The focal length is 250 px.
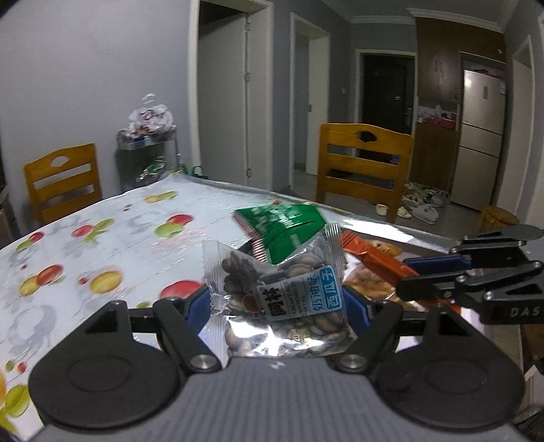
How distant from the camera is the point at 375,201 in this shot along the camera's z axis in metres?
1.072

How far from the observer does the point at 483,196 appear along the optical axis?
2.368 meters

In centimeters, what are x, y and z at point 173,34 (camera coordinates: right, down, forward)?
(-69.3, -130.3, 124.0)

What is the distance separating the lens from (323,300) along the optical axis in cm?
13.2

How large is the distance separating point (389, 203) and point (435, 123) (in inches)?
109.15

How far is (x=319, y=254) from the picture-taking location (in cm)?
14.4

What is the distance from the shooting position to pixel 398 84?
312.5 centimetres

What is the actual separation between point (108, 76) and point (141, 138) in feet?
1.594

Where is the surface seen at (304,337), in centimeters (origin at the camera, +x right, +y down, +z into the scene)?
(1.5, 6.0, 12.7)

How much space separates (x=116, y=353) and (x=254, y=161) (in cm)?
264.0

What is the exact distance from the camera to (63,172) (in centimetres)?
94.7

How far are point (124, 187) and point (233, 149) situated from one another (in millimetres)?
1490

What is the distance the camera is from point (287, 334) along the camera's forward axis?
5.07 inches

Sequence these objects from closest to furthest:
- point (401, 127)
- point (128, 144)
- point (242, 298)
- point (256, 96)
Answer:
point (242, 298) → point (128, 144) → point (256, 96) → point (401, 127)

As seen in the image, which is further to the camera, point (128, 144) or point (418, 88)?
point (418, 88)

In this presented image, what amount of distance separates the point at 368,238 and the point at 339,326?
23.7 centimetres

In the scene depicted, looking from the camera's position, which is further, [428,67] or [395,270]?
[428,67]

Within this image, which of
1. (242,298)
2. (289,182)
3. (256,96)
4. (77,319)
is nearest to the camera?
(242,298)

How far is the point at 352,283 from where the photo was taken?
286mm

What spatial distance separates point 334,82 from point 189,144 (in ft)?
8.055

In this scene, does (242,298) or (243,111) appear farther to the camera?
(243,111)

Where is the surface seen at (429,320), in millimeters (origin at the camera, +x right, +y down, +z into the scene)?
(59, 36, 81)

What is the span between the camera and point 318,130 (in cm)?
331.7
